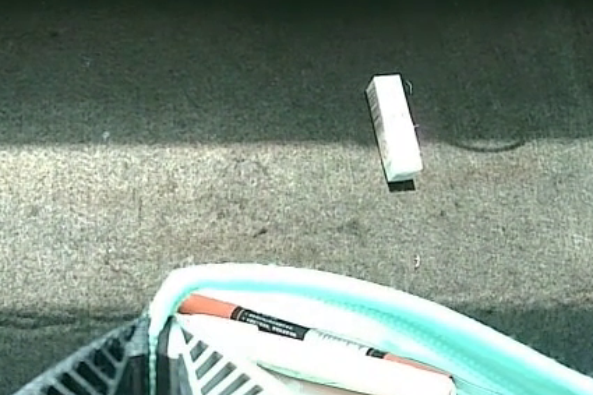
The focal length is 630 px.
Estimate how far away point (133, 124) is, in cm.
33.8
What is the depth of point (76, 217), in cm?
32.5
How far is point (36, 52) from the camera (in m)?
0.345
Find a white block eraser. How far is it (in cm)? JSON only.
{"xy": [394, 126], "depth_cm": 33.7}
